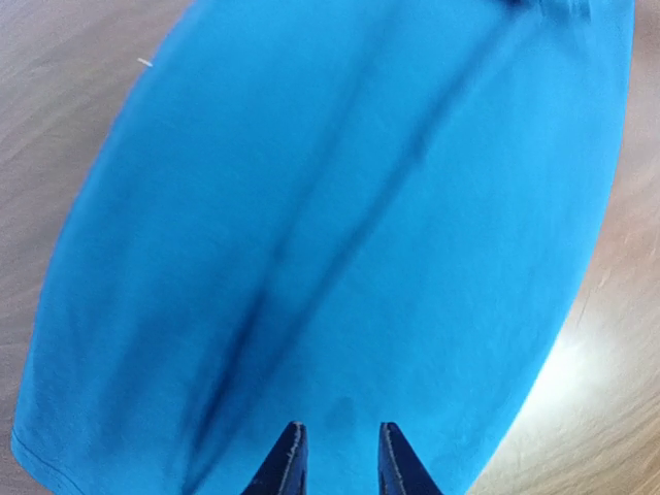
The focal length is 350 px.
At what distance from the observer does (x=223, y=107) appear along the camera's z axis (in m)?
0.148

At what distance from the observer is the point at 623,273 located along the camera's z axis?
13.8 centimetres

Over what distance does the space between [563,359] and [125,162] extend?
236 millimetres

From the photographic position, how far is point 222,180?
14.5cm

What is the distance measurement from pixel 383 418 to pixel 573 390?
3.83 inches

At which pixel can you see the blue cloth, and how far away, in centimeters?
(340, 206), 14.2 centimeters

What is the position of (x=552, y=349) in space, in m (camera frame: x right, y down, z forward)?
(0.100, 0.042, 0.137)

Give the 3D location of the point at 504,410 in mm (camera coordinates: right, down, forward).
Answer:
(75, 69, 134)

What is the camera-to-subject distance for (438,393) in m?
0.136

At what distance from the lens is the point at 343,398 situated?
0.449 feet

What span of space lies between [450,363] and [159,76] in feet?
0.659

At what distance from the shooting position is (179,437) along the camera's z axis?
135mm

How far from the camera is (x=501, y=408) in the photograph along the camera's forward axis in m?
0.135

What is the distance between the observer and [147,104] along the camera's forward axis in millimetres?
150

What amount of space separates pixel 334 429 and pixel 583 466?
14.2 centimetres
